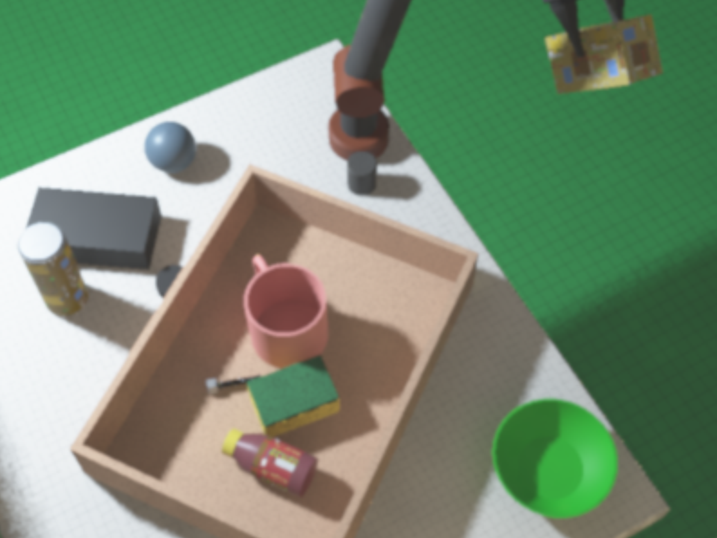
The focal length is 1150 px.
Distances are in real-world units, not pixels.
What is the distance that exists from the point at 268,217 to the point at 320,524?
39.5 cm

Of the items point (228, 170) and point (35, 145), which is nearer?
point (228, 170)

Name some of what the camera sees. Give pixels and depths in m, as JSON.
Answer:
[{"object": "mug", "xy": [286, 311], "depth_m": 1.372}, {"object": "cylinder", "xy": [362, 174], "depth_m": 1.420}, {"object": "box", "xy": [605, 56], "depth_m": 1.330}, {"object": "bowl", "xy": [555, 457], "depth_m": 1.284}]

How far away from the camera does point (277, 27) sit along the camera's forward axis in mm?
2608

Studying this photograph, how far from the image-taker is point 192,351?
1352mm

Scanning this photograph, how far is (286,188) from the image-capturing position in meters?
1.387

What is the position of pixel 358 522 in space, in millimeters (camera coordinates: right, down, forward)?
(0, 267, 1232)

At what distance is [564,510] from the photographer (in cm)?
124.0

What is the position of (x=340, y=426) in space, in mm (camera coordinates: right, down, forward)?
(-20, 177, 1304)

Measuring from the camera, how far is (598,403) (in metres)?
2.151

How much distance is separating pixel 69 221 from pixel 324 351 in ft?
1.140

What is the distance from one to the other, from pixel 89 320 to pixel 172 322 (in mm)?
114

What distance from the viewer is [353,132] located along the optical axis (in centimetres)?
145.3

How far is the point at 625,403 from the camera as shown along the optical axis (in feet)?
7.056

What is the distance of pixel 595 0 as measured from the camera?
264.5 cm

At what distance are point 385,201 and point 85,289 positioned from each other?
384 mm

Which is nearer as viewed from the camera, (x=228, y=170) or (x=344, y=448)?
(x=344, y=448)
